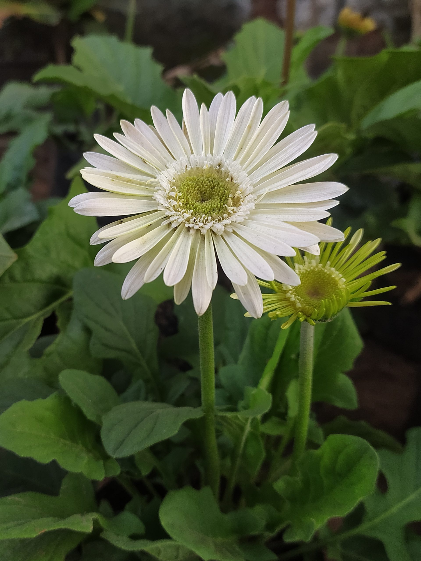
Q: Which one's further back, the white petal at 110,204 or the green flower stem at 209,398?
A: the green flower stem
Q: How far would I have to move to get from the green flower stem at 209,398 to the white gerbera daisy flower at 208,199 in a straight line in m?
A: ~0.075 metres
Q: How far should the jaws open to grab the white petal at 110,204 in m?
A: ~0.007 metres
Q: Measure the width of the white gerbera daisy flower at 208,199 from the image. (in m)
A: ~0.093 metres
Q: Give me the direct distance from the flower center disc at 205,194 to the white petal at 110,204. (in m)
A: ~0.036 metres
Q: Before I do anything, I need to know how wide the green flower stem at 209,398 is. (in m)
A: ~0.004 metres
